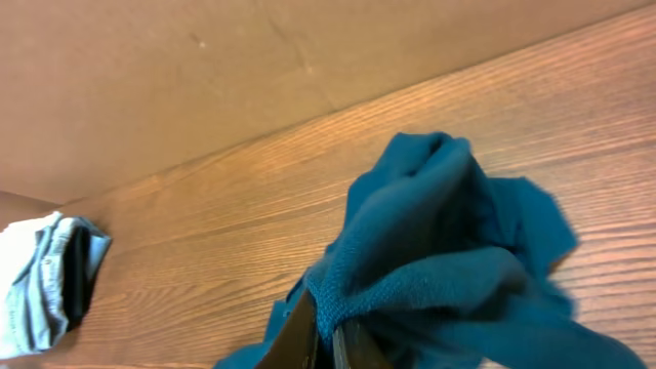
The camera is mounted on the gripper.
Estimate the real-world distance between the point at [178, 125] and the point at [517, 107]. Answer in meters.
about 0.526 m
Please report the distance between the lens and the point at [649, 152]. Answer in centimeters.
about 34.0 cm
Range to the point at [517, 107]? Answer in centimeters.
about 42.0 cm
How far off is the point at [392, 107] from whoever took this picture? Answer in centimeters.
about 50.8 cm
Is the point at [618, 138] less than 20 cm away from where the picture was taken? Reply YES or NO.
NO
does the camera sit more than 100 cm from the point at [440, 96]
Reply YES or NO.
NO
